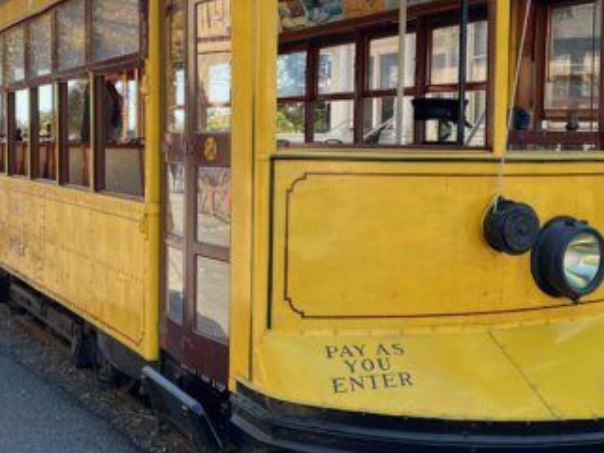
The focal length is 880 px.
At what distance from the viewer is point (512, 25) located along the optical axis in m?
4.65

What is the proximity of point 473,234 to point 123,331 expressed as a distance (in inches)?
79.0

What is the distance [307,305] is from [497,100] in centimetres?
108

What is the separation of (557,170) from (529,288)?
49cm

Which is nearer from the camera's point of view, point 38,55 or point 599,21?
point 599,21

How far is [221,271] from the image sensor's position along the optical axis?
3532 millimetres

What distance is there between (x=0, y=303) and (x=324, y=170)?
6207 mm

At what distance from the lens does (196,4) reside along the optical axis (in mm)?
3631

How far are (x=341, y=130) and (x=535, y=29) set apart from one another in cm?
186

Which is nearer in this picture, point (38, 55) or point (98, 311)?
point (98, 311)

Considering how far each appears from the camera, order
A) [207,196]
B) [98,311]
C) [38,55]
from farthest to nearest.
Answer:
1. [38,55]
2. [98,311]
3. [207,196]

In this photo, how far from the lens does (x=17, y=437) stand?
498cm

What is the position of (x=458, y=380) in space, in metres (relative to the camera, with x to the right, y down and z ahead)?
(0.55, 0.54, 3.11)

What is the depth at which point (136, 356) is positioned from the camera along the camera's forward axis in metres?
4.50

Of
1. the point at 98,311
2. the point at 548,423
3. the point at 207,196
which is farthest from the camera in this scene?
the point at 98,311

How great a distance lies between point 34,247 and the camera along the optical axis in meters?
6.25

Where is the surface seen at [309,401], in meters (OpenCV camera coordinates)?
(0.02, 0.58, 2.97)

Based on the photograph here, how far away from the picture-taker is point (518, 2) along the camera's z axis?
4595 mm

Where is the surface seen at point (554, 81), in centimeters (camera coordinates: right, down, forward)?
(136, -78, 473)

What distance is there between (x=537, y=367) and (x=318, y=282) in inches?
34.0

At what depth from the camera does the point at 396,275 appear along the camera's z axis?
326 centimetres

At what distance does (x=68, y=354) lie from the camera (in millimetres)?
6641
